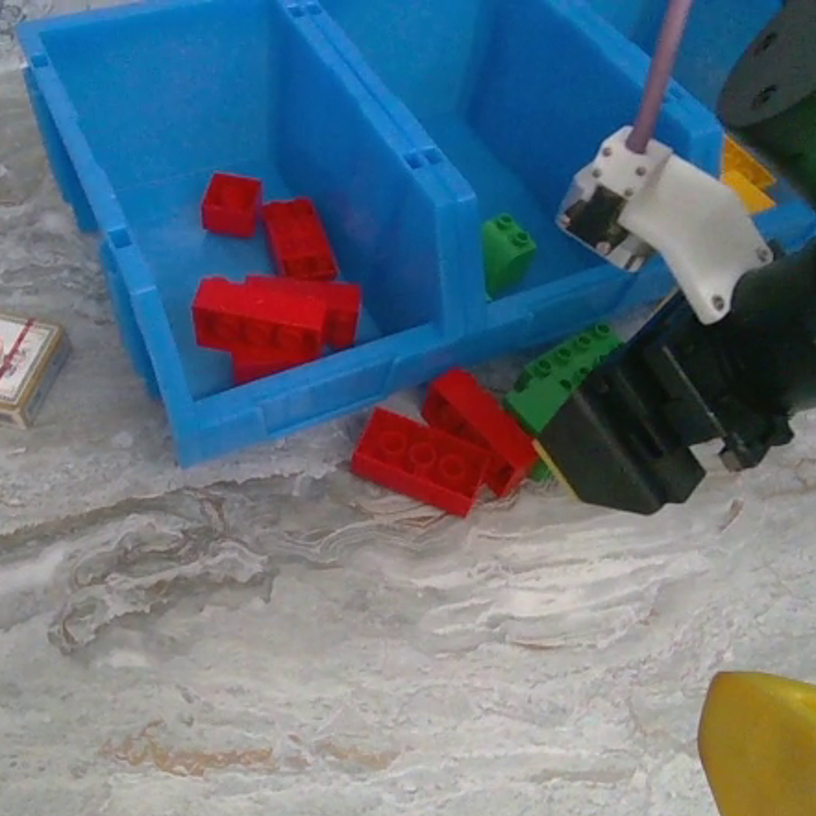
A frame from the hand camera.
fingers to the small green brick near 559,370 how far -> 0.335 meters
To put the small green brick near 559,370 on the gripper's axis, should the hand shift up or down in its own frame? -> down
